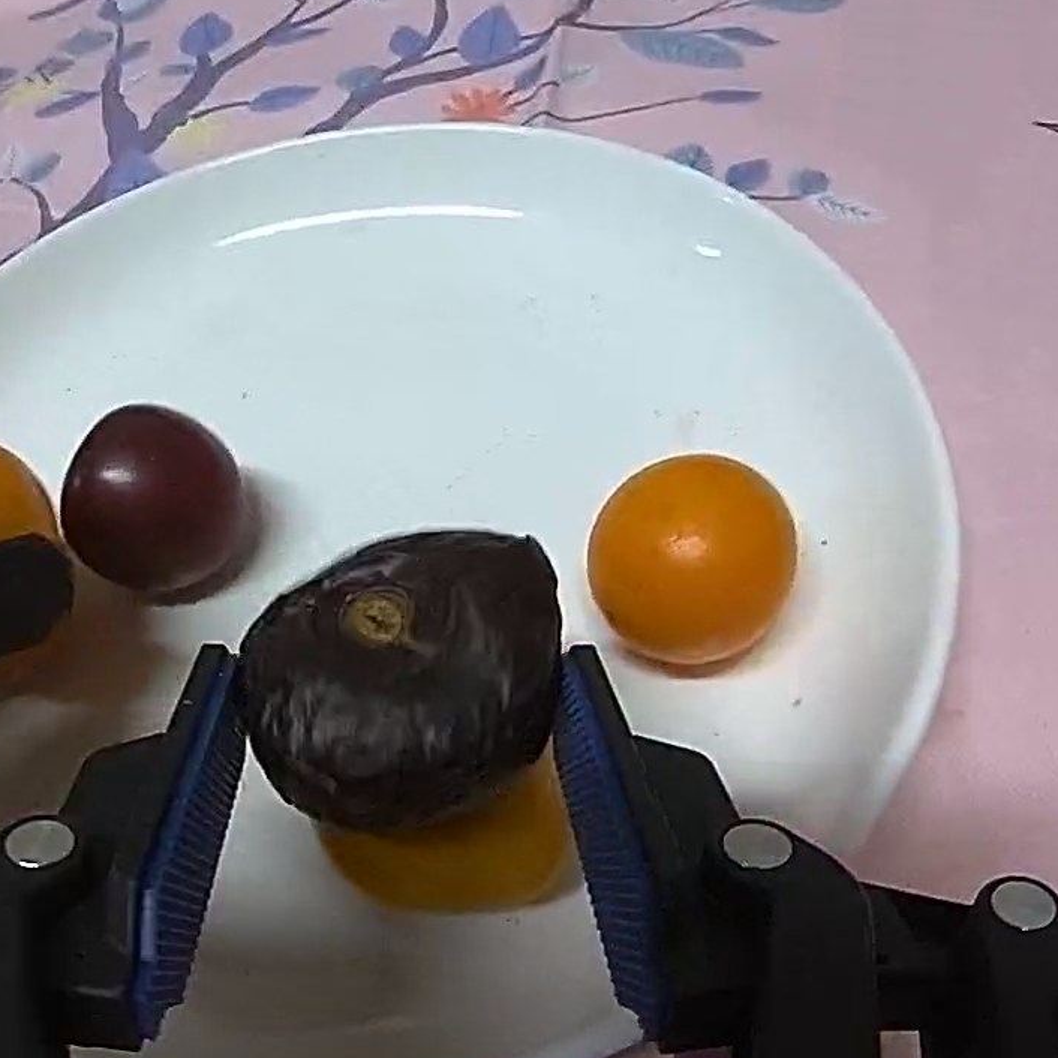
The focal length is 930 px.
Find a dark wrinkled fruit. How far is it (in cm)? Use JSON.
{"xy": [405, 678], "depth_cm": 11.0}
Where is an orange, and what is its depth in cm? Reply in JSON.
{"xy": [696, 550], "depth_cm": 14.6}
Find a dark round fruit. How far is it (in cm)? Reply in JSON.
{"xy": [155, 489], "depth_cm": 17.5}
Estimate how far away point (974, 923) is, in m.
0.062
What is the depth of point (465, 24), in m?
0.362
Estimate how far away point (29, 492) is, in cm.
15.8
